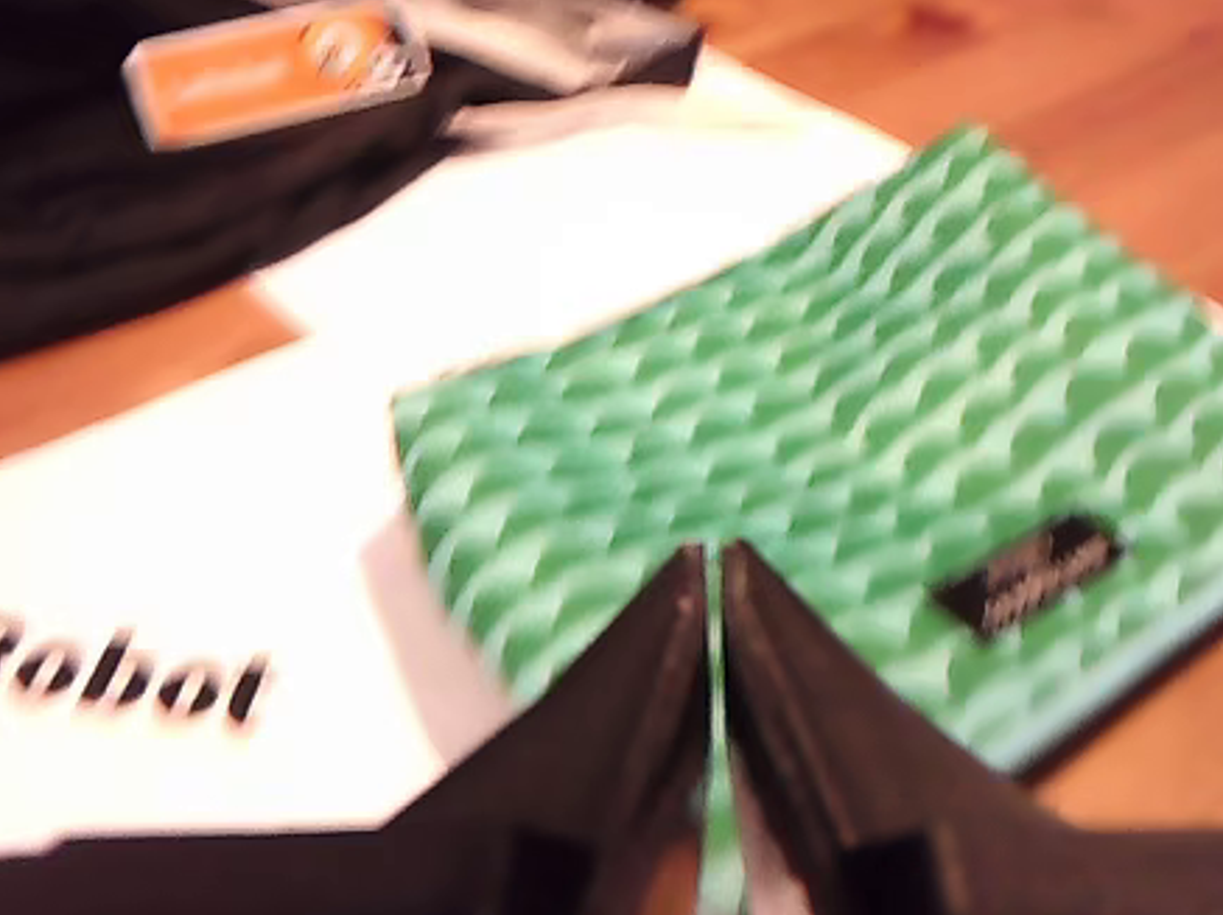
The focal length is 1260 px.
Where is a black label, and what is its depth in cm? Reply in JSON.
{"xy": [1073, 549], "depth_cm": 28.8}
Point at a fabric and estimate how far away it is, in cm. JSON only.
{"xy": [947, 373], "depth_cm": 33.5}
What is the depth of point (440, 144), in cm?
44.7
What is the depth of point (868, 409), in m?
0.327
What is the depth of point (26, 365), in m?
0.368
